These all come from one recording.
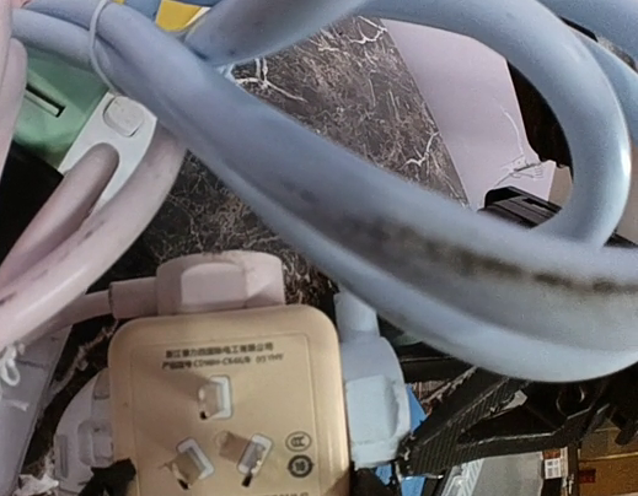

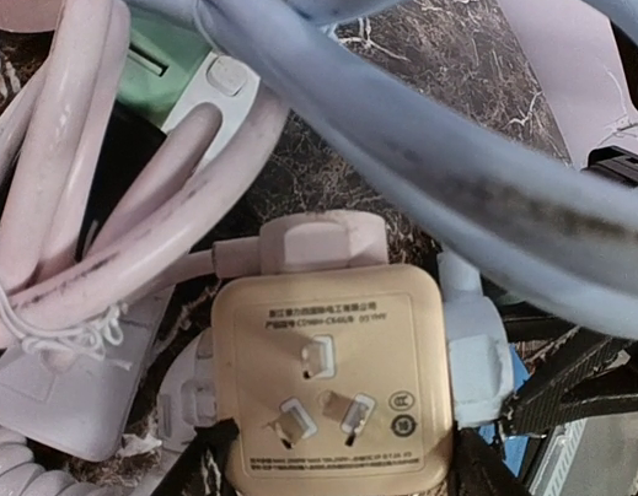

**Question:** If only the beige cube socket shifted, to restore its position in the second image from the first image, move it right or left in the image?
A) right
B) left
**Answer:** A)

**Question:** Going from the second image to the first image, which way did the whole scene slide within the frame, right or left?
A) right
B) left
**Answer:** B)

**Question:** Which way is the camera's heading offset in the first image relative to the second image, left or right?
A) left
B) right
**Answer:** B)

